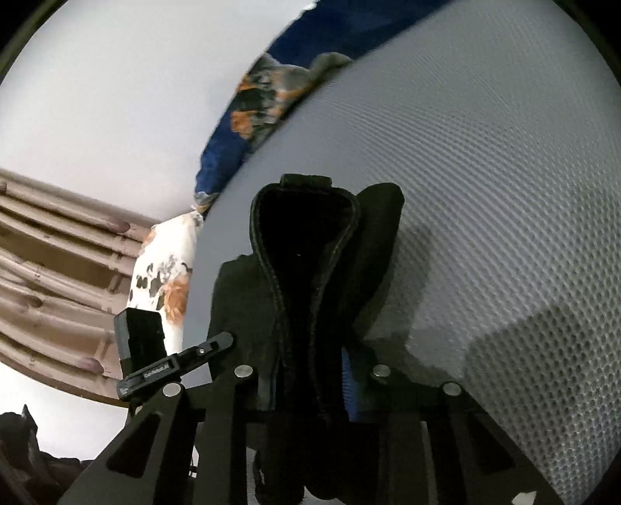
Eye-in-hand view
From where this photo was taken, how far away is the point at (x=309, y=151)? 12 inches
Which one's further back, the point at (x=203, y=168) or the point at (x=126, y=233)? The point at (x=126, y=233)
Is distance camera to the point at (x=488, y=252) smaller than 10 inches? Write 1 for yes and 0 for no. 1
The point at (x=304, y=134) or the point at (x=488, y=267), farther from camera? The point at (x=304, y=134)
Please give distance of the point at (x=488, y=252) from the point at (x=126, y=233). 50 inches
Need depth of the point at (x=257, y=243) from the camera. 4 inches
